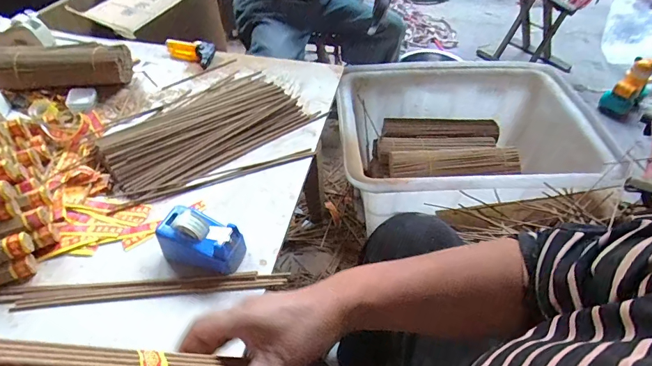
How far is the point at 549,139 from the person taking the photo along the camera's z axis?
42.54 inches

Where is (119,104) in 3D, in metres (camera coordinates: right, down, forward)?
(-0.380, -0.144, 0.735)

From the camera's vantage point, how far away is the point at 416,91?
1033mm

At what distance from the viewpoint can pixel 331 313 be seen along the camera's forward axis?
29.6 cm

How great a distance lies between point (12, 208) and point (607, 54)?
1.99 metres

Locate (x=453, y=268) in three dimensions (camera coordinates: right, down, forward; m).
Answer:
(0.107, 0.072, 0.336)

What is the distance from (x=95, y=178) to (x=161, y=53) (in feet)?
1.27

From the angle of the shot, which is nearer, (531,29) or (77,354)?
(77,354)

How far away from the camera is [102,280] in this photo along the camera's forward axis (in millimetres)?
500

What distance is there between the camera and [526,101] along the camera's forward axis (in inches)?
40.40

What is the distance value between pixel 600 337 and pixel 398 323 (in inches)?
5.65

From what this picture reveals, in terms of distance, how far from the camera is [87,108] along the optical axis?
0.71 m

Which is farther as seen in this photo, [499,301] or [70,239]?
[70,239]

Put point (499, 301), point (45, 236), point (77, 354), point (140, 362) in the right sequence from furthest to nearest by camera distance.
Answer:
1. point (45, 236)
2. point (499, 301)
3. point (140, 362)
4. point (77, 354)

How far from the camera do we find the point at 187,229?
481 millimetres

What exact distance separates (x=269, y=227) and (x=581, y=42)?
6.085 feet

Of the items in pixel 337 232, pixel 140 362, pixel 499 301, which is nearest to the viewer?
pixel 140 362

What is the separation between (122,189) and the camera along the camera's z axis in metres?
0.58

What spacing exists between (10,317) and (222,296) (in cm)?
24.1

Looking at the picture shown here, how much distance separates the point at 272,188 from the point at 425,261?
29.8cm

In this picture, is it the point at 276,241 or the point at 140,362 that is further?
the point at 276,241

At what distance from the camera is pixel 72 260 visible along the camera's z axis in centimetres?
51.2

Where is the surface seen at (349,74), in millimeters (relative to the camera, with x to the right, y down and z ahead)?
(60, -280, 1026)
